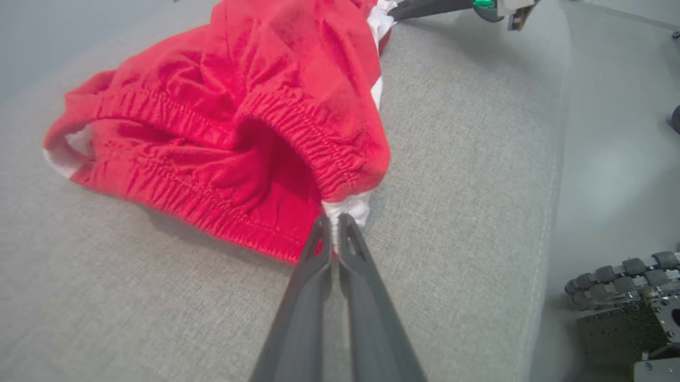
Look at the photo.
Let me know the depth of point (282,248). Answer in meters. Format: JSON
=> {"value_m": 0.123}
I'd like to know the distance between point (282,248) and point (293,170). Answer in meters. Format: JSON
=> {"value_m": 0.043}
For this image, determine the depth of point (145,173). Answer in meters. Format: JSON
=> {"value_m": 0.114}
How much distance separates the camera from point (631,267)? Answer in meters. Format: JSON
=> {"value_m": 0.327}
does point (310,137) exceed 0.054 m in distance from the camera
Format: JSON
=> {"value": true}
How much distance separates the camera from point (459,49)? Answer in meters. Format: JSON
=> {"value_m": 0.256}
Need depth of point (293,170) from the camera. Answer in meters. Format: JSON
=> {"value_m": 0.142}
